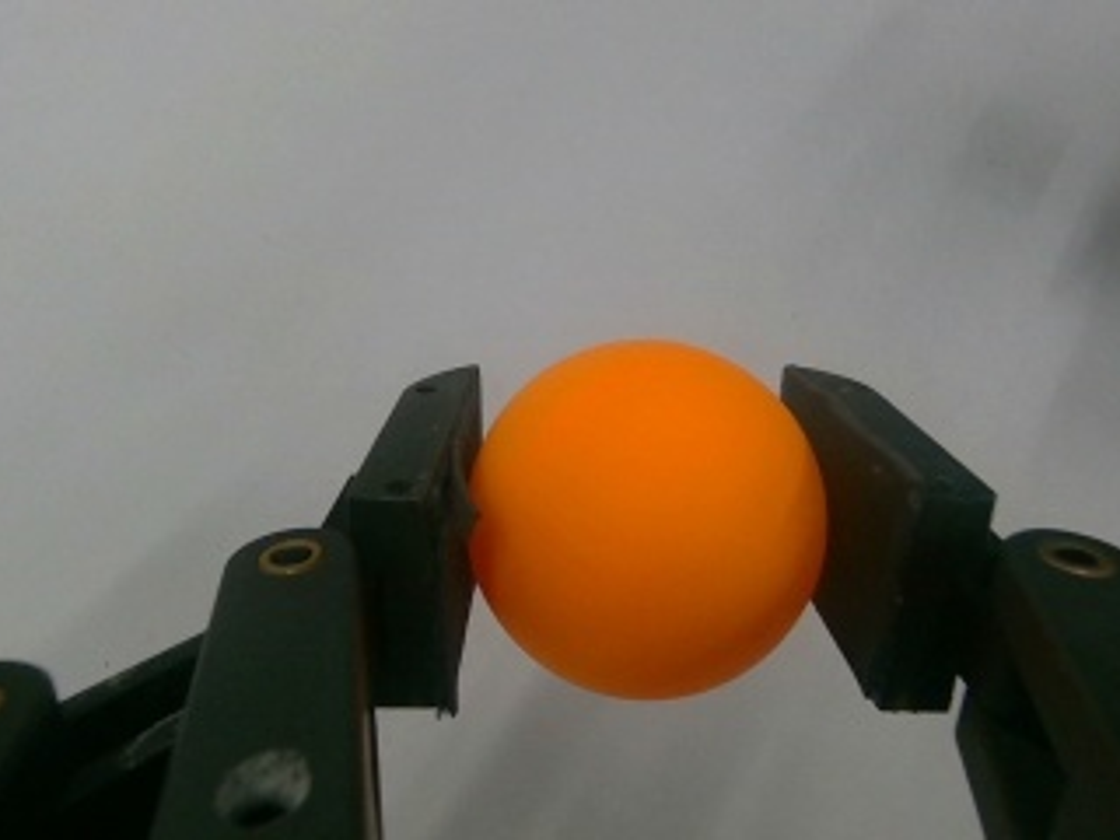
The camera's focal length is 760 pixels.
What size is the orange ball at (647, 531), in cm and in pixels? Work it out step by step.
Real size ≈ 4.1 cm
Opposite edges: (647, 341), (647, 698)
Size in the image = 698 - 341 = 357 px
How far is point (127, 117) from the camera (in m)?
0.209
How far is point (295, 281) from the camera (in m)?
0.186
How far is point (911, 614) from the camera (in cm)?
7.6
